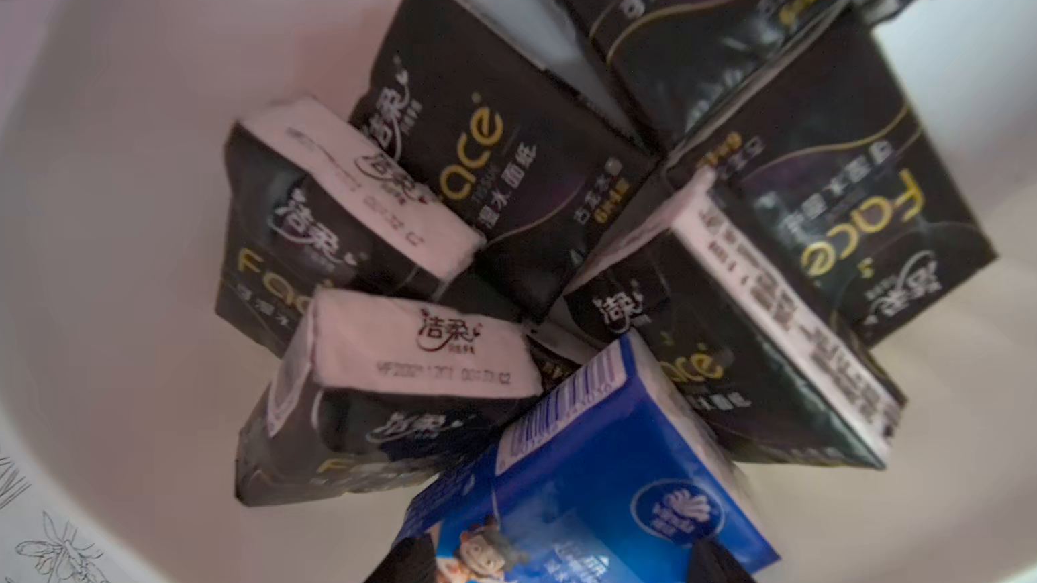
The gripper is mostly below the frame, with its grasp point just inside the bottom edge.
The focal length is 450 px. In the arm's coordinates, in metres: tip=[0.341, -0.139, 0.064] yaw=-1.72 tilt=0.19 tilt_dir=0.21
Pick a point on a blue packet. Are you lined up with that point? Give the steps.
Blue packet: pixel (564, 526)
Where the gripper would land: (563, 566)
Error right in the picture ≈ 0.000 m
Error up in the picture ≈ 0.011 m
Picture right, in the arm's axes = (cos(yaw), sin(yaw)) = (cos(-1.72), sin(-1.72)) = (-0.149, -0.989)
Picture up, in the arm's axes = (-sin(yaw), cos(yaw)) = (0.989, -0.149)
Move = error right × picture right + error up × picture up = 0.000 × (-0.149, -0.989) + 0.011 × (0.989, -0.149) = (0.011, -0.002) m
Goal = tip + move = (0.341, -0.139) + (0.011, -0.002) = (0.352, -0.141) m
Length of the move = √(0.011² + (-0.002)²) = 0.011 m
Lined up (within 0.02 m)? 0.011 < 0.02, so yes
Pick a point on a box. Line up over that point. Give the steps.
Box: pixel (484, 126)
Where the gripper would land: (563, 566)
Error right in the picture ≈ -0.019 m
Error up in the picture ≈ 0.083 m
Picture right, in the arm's axes = (cos(yaw), sin(yaw)) = (cos(-1.72), sin(-1.72)) = (-0.149, -0.989)
Picture up, in the arm's axes = (-sin(yaw), cos(yaw)) = (0.989, -0.149)
Move = error right × picture right + error up × picture up = -0.019 × (-0.149, -0.989) + 0.083 × (0.989, -0.149) = (0.085, 0.006) m
Goal = tip + move = (0.341, -0.139) + (0.085, 0.006) = (0.426, -0.133) m
Length of the move = √(0.085² + 0.006²) = 0.085 m
Lined up already (within 0.02 m)? 0.085 ≥ 0.02, so no
